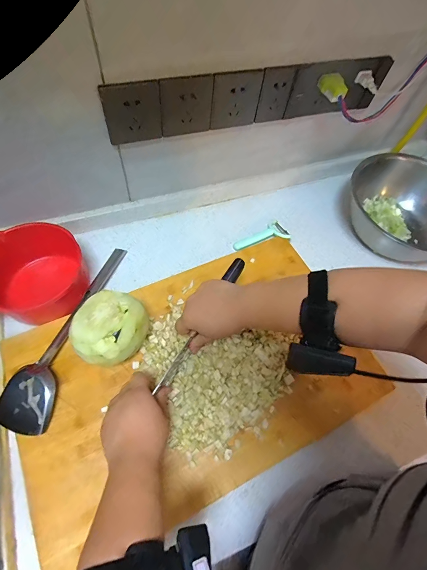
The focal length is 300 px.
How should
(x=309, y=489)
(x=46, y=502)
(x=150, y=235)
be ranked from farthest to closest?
(x=150, y=235)
(x=309, y=489)
(x=46, y=502)

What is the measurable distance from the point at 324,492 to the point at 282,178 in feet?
2.071

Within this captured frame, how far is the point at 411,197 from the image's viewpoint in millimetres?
725

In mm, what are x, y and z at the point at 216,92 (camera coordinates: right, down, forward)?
(5, -312, 494)

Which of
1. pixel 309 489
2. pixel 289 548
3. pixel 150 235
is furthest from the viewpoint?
pixel 150 235

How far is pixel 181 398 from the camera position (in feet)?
1.489

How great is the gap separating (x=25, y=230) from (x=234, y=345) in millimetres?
419

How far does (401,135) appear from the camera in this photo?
32.14 inches

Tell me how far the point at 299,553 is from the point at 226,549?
0.451 ft

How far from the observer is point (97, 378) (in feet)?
1.566

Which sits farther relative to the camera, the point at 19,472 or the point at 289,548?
the point at 19,472

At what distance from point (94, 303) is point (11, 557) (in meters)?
0.334

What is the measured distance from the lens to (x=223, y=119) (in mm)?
539

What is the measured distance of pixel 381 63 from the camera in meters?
0.552

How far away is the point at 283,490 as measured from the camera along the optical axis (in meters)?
0.457

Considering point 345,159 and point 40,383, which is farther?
point 345,159

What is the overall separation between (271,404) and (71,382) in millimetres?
313

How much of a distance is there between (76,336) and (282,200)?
554 millimetres

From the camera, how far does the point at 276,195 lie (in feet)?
2.449

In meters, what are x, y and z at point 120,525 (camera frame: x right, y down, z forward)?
(-0.081, 0.208, 0.264)

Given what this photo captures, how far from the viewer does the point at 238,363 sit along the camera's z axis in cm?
47.8

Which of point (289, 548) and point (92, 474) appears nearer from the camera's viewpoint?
point (289, 548)

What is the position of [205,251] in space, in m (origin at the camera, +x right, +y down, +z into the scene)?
(-0.016, -0.069, 0.631)
